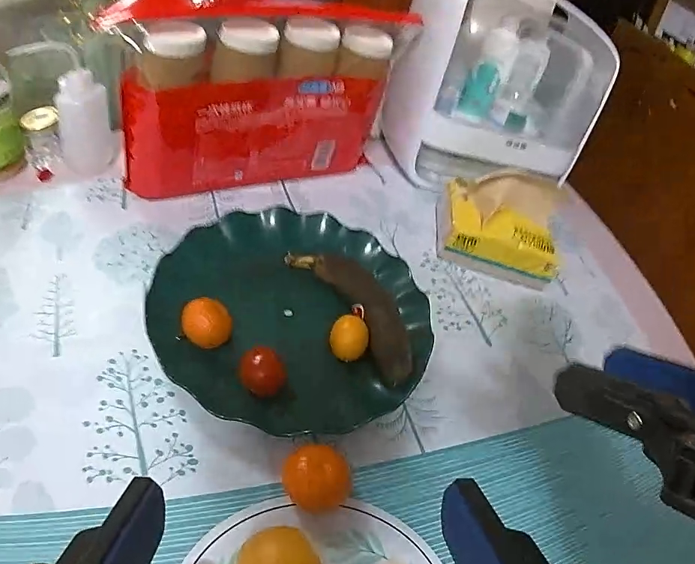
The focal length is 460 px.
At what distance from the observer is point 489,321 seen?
0.46 m

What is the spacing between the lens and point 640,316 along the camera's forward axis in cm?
55.0

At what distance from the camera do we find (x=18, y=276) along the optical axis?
1.196 ft

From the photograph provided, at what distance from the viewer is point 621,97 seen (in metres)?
1.78

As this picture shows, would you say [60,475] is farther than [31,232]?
No

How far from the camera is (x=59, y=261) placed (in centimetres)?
38.8

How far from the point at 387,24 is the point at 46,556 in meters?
0.57

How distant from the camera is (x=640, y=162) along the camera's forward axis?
5.674 feet

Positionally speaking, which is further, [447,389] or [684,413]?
[447,389]

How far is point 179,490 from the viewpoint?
0.28 meters

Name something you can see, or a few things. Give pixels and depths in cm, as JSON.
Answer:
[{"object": "small yellow-orange fruit", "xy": [348, 336], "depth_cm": 36.2}, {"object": "mandarin", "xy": [206, 322], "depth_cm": 33.3}, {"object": "yellow tissue pack", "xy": [502, 227], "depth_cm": 48.0}, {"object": "red tomato", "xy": [261, 371], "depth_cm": 32.5}, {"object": "dark green scalloped plate", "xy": [180, 286], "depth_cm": 37.9}, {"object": "white storage box", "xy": [507, 83], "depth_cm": 55.7}]

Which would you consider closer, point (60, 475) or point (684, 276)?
point (60, 475)

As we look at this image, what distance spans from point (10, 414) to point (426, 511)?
1.082 ft

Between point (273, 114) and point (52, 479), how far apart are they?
0.39 m

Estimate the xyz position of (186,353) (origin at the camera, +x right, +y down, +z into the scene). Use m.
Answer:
(-0.123, 0.053, 0.334)

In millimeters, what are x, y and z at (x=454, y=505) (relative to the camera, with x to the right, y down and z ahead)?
(28, 54, 103)

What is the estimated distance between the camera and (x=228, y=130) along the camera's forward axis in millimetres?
436

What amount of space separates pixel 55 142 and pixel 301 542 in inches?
20.36
